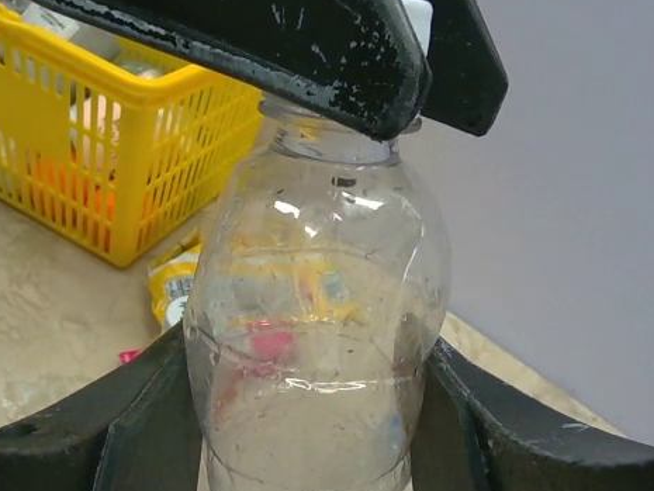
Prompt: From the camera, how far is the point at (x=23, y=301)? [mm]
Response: 525 mm.

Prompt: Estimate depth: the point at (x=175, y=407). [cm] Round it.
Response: 10 cm.

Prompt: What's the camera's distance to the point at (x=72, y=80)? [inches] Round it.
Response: 18 in.

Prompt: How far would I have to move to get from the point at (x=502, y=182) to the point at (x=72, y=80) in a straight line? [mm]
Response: 438 mm.

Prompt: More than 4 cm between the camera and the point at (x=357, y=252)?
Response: Yes.

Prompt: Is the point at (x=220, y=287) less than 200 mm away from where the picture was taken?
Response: Yes.

